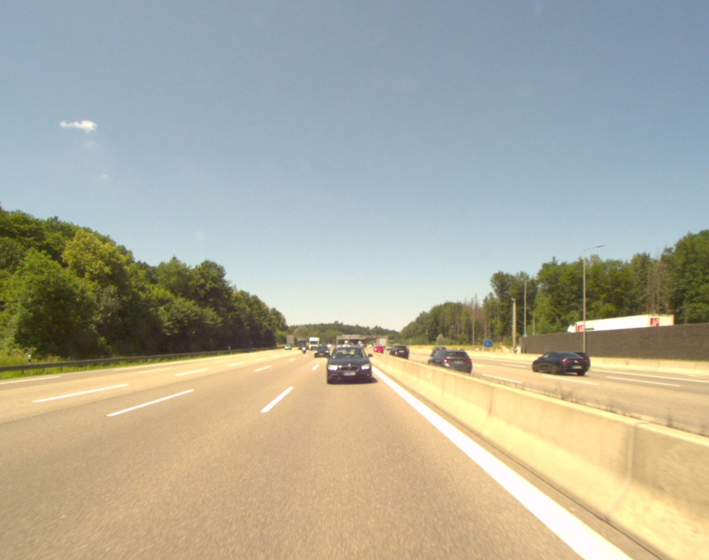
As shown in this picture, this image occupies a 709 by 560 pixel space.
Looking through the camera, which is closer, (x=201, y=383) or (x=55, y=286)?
(x=201, y=383)

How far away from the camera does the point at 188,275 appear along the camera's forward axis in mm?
76057

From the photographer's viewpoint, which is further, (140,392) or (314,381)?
(314,381)

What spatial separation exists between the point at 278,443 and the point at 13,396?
14.1 m

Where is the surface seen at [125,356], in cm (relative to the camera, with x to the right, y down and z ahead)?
(-2429, 816, 4721)

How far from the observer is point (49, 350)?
121 feet

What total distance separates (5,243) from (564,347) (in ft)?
258

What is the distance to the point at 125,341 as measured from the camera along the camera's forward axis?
49.2m

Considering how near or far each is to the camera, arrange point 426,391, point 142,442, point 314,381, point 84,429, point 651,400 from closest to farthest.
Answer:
1. point 142,442
2. point 84,429
3. point 426,391
4. point 651,400
5. point 314,381

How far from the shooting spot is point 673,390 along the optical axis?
1918 centimetres

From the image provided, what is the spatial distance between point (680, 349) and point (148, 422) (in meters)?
41.2

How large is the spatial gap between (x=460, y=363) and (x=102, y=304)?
39.5 metres

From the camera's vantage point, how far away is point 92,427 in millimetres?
9354

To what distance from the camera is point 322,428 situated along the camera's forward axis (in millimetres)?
8632

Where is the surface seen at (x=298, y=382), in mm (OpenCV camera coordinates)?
(-2460, 4401, 19149)

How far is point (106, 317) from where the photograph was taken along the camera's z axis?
47.6 meters

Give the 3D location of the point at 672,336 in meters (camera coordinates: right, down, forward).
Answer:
(25.87, 4.82, 38.43)

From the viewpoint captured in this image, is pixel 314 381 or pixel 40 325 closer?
pixel 314 381

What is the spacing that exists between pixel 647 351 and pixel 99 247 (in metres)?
54.9

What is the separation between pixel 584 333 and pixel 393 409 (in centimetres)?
4798

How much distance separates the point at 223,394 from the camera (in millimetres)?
15096

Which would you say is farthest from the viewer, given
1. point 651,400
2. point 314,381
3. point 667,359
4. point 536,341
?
point 536,341

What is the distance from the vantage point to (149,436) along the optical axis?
830 centimetres
